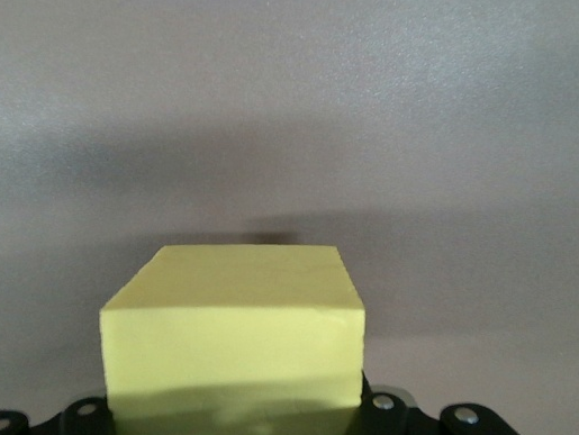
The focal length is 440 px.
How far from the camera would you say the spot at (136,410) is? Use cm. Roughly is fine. 11
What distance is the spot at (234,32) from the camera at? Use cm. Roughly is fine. 18
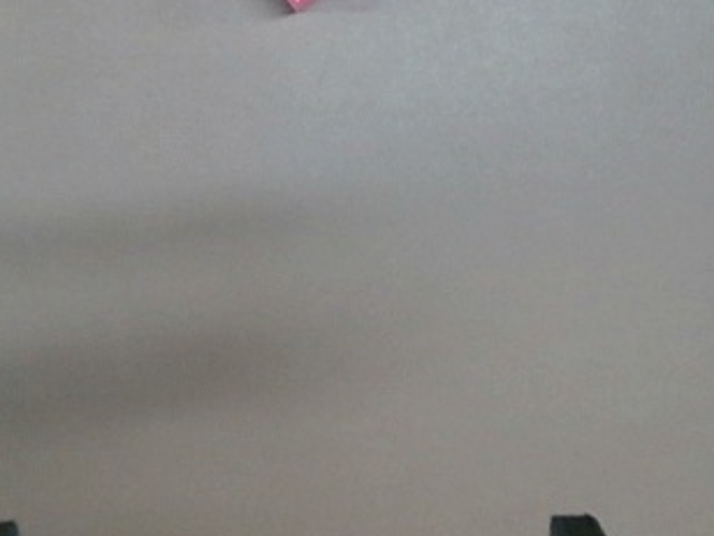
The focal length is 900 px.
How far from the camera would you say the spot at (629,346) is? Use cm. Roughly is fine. 59
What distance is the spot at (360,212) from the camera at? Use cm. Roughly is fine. 57
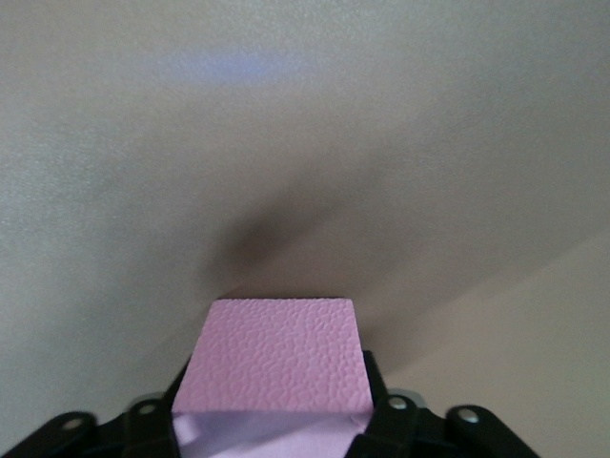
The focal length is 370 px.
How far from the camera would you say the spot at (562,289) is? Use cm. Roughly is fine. 17
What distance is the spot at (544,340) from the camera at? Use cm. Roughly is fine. 19
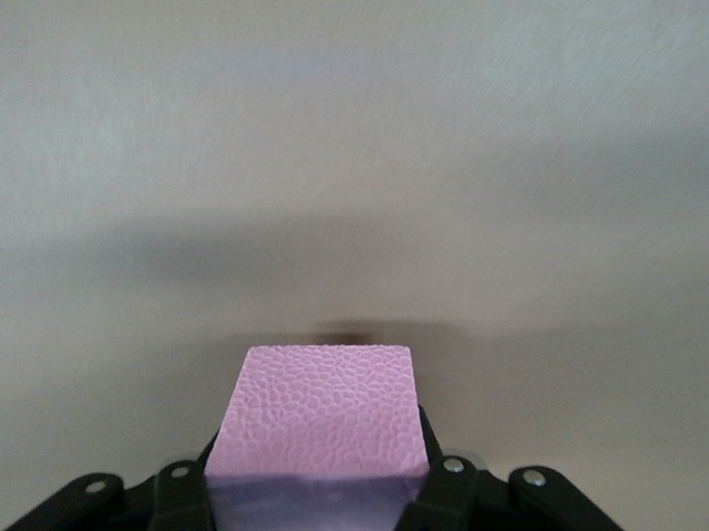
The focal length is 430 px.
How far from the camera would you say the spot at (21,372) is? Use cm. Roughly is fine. 21
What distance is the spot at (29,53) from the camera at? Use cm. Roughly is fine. 17
